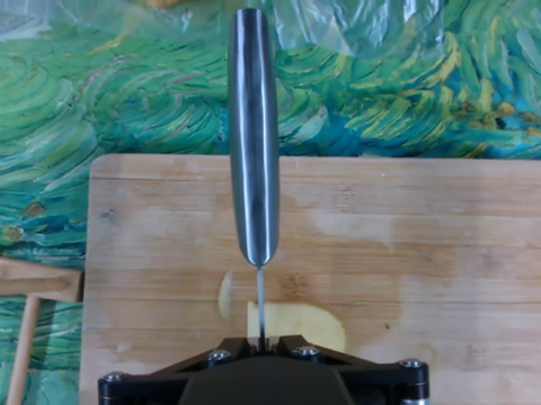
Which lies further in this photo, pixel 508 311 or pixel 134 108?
pixel 134 108

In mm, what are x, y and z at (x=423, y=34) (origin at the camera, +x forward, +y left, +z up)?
(379, -98, 107)

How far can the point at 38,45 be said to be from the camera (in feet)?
1.252

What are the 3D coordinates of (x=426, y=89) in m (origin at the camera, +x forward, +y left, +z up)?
(0.373, -0.100, 0.072)

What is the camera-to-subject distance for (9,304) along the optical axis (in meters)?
0.361

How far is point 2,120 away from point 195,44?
0.130 m

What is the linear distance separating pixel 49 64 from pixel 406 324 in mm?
272

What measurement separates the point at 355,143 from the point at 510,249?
109mm

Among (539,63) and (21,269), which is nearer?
(21,269)

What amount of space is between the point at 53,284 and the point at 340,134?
0.190 metres

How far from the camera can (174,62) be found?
0.378 meters

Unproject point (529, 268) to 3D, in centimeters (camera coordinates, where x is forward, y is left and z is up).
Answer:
(34.6, -15.1, -3.8)

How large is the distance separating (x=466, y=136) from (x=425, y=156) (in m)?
0.027

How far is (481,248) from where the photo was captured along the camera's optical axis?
348 millimetres

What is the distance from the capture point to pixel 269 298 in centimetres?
34.5

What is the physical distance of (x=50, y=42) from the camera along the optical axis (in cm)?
38.1

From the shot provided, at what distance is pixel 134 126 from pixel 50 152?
0.179ft

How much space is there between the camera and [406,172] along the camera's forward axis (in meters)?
0.353

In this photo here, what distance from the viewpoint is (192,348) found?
342 mm

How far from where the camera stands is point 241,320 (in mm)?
343

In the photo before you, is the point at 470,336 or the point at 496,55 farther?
the point at 496,55
